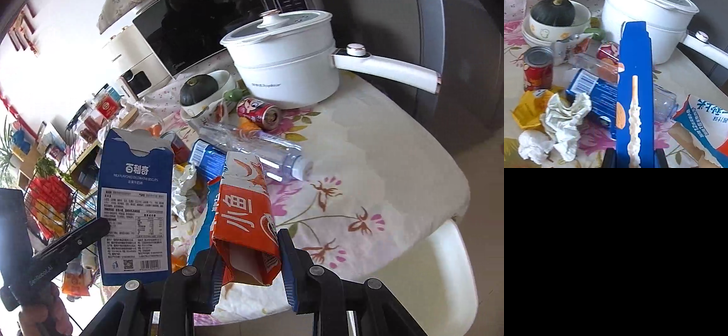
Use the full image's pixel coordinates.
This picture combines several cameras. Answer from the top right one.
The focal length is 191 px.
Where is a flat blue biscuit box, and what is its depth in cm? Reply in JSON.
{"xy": [634, 110], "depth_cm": 12.1}
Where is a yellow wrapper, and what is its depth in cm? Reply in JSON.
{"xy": [529, 113], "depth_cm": 25.5}
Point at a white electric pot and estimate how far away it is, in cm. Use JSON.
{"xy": [652, 15], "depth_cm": 36.0}
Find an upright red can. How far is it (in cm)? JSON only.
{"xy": [538, 67], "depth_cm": 25.2}
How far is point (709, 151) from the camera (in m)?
0.20
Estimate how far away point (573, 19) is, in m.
0.39
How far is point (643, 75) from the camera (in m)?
0.13
